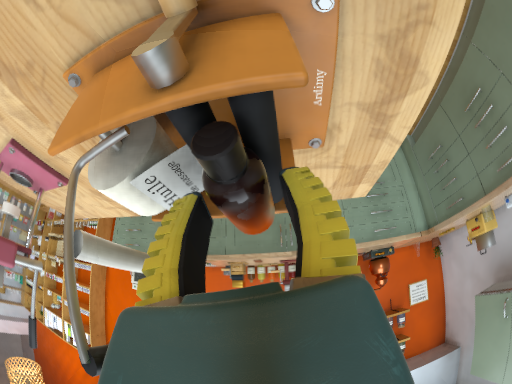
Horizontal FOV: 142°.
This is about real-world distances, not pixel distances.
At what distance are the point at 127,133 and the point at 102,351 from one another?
0.363 ft

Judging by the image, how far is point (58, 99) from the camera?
15.1 centimetres

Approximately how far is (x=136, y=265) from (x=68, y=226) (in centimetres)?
5.5

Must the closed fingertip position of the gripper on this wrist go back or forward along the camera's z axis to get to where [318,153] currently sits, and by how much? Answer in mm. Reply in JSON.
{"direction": "forward", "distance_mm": 153}

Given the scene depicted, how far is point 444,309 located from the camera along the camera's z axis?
1352 millimetres

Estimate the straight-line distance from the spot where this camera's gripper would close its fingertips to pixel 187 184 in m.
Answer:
0.054

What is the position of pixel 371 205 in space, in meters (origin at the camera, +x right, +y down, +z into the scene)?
(0.930, 0.109, 1.484)

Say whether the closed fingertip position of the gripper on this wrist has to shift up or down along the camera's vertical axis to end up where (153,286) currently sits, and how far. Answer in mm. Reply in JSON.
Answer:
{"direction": "down", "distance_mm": 31}

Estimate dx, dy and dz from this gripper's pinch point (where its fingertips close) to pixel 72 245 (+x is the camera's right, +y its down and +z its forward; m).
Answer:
(-0.083, 0.020, -0.069)

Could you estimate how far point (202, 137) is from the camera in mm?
93

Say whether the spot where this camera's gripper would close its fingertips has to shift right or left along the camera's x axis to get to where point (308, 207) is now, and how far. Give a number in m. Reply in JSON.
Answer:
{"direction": "right", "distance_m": 0.032}

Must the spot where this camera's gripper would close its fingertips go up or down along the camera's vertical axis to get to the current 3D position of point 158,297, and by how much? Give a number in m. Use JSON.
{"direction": "down", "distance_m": 0.033}

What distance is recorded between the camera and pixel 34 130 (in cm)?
17.8

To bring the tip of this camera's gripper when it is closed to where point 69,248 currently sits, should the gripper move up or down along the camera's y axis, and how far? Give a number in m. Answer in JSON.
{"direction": "down", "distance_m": 0.021}

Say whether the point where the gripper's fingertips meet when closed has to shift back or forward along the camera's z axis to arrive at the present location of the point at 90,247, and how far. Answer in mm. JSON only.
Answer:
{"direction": "back", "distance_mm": 60}

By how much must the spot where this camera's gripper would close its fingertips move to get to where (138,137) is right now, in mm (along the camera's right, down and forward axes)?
(-86, -50, 2)

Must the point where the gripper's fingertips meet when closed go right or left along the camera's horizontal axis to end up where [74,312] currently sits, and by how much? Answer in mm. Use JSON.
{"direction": "left", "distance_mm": 72}

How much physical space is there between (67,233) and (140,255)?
5.8 cm

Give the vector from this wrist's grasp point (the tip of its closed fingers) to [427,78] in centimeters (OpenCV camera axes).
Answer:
(20.1, -13.4, 1.0)

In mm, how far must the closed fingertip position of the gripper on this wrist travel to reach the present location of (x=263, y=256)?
1373
